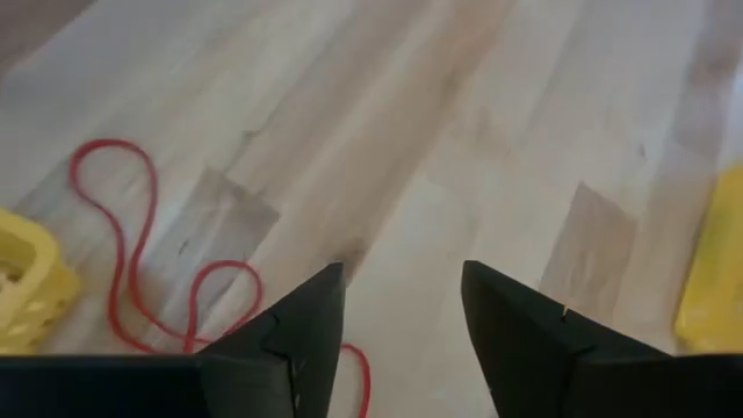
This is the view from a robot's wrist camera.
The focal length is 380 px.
the yellow basket near (x=40, y=285) horizontal offset from tool tip:
Left: 9.9 cm.
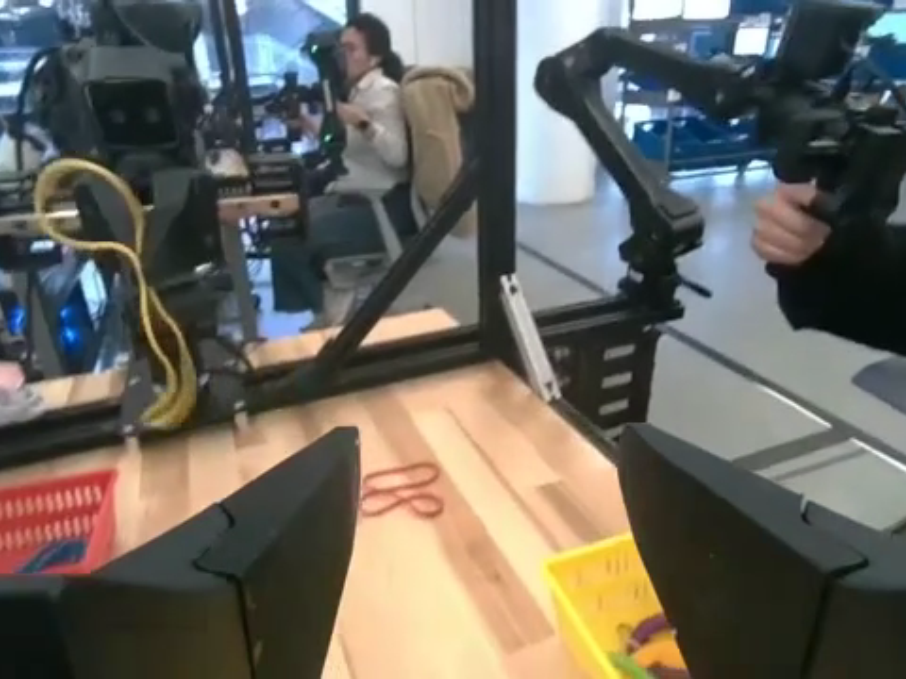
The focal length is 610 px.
the yellow basket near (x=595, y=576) horizontal offset from tool tip:
Right: 8.8 cm.
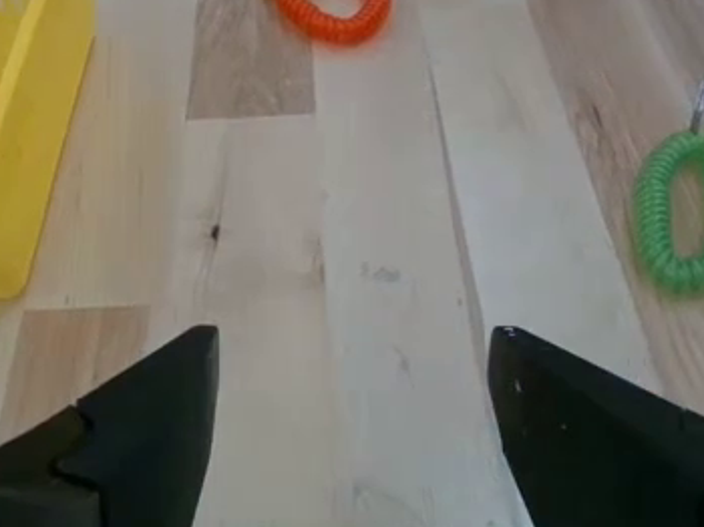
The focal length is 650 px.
the green coil near (x=690, y=276) horizontal offset from tool tip:
Right: 10.4 cm.
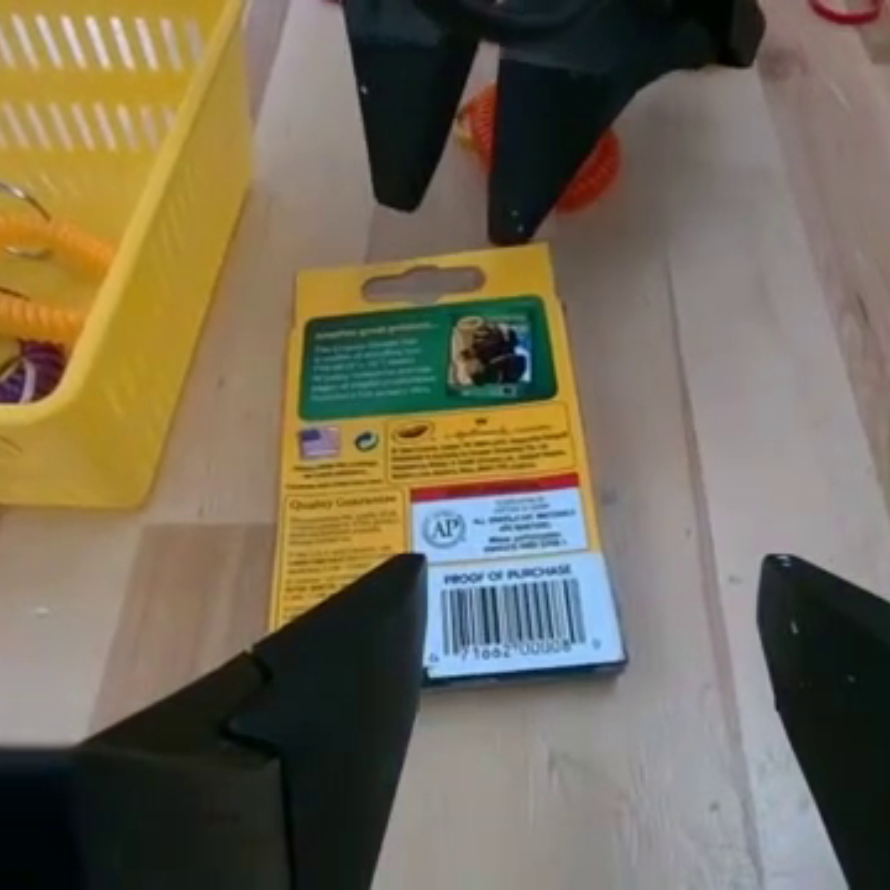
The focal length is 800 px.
the orange coil near (x=601, y=181) horizontal offset from tool tip:
Right: 1.6 cm.
